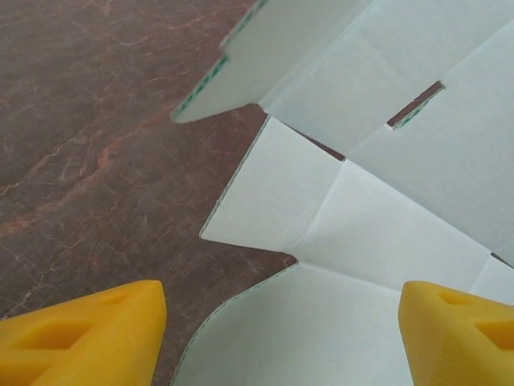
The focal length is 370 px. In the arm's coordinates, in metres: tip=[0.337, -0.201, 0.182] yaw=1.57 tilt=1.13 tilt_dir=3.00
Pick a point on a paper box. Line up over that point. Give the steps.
Paper box: at (418, 52)
Where the gripper would land: (257, 327)
Gap right in the picture ≈ 0.030 m
Gap up in the picture ≈ 0.058 m
Picture right, in the arm's axes = (cos(yaw), sin(yaw)) = (cos(1.57), sin(1.57)) = (0.001, 1.000)
Picture up, in the arm's axes = (-sin(yaw), cos(yaw)) = (-1.000, 0.001)
Move = gap right × picture right + gap up × picture up = 0.030 × (0.001, 1.000) + 0.058 × (-1.000, 0.001) = (-0.058, 0.030) m
Goal = tip + move = (0.337, -0.201) + (-0.058, 0.030) = (0.279, -0.171) m
Distance to move = √((-0.058)² + 0.030²) = 0.065 m
Lined up before moving (within 0.02 m)? 0.065 ≥ 0.02, so no
